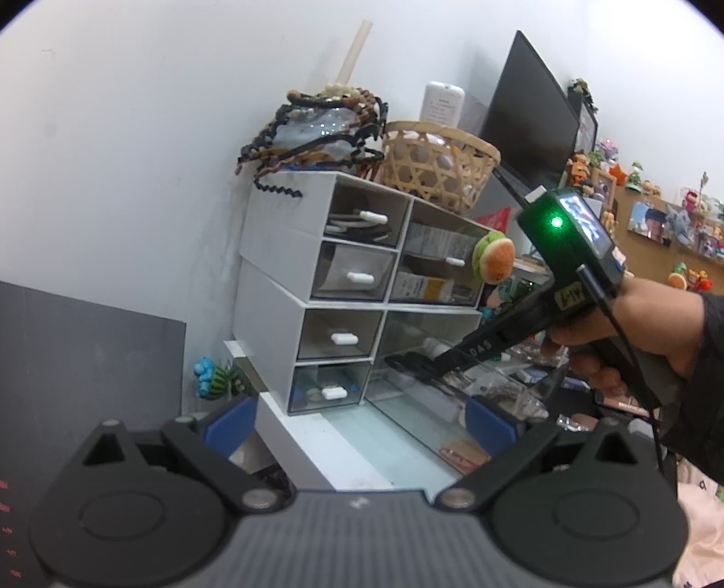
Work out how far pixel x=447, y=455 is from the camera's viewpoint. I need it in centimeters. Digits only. 23.7
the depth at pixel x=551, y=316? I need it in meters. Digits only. 0.197
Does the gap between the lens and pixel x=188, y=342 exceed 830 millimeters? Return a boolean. false
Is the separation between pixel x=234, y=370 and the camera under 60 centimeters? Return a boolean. true
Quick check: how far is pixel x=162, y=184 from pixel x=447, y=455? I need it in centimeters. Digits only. 35.2
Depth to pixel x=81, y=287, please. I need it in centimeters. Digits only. 24.1
